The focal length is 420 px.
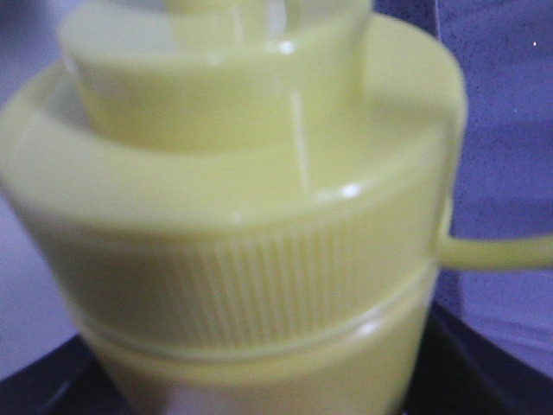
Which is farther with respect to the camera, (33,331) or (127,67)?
(33,331)

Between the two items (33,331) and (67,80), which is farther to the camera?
(33,331)

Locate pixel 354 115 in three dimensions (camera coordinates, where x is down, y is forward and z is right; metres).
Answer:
(-0.018, 0.095, 0.018)

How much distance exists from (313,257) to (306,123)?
29 millimetres

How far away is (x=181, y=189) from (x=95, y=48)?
46mm

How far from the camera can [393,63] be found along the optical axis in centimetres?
15.6

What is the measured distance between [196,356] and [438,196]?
0.136 meters

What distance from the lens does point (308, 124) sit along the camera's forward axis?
0.262 ft

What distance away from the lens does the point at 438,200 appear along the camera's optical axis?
0.549 ft

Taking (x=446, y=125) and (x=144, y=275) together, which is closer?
(x=144, y=275)

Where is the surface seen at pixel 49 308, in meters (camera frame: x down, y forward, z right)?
(0.051, 0.199, -0.104)

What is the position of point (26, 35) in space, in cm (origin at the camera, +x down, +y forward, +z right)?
(-5.8, 15.3, -8.8)

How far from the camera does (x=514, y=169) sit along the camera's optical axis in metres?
0.406

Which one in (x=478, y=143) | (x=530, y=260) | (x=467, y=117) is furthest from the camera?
(x=478, y=143)

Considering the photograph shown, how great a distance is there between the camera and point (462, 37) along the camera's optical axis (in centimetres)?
29.4

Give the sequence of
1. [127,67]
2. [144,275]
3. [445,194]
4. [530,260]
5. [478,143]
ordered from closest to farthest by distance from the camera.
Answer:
[144,275]
[127,67]
[530,260]
[445,194]
[478,143]

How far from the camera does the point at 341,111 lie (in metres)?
0.092

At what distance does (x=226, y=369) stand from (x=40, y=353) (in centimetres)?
16.4

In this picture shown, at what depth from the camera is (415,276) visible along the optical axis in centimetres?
8.2

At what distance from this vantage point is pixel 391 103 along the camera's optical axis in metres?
0.121

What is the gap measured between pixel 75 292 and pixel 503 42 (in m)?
0.399

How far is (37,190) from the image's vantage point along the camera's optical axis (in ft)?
0.232
